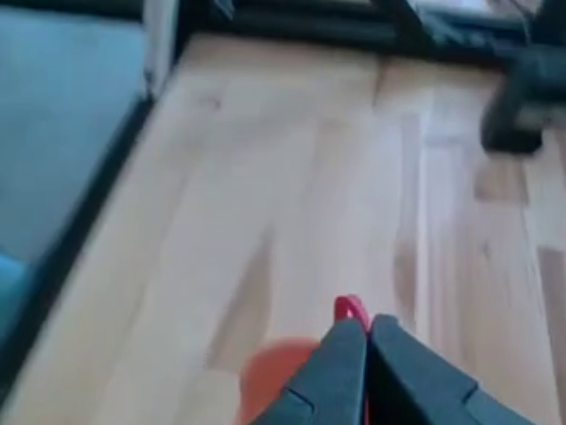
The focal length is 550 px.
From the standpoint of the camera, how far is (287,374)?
0.927ft

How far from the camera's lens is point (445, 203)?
419 millimetres

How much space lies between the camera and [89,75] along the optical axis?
1.85 m

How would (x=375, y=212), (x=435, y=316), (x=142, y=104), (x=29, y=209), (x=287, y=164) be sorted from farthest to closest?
(x=29, y=209), (x=142, y=104), (x=287, y=164), (x=375, y=212), (x=435, y=316)

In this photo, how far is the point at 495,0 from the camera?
61.2 cm

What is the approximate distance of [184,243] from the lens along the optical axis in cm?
39.0

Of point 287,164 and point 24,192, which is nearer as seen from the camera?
point 287,164

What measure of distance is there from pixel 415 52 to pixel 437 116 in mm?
91

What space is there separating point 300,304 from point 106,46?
1838mm

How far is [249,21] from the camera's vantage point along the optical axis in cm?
55.8

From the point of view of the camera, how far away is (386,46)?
54.7 cm

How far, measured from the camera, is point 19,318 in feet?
1.14

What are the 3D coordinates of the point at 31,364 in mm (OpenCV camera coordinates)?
(-147, 89, 329)

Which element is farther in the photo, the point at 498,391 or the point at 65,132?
the point at 65,132

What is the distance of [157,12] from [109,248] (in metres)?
0.22

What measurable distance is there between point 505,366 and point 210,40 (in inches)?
16.06

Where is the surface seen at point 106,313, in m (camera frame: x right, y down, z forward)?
(-0.110, 0.064, 0.353)

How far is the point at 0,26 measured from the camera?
2060mm

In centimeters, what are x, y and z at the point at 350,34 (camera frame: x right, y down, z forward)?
(6.7, -17.2, 54.8)

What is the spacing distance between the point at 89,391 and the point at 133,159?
0.19 metres

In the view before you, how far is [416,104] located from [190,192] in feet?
0.72

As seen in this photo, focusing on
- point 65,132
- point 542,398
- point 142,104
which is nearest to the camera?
point 542,398

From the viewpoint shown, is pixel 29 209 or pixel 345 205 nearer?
pixel 345 205
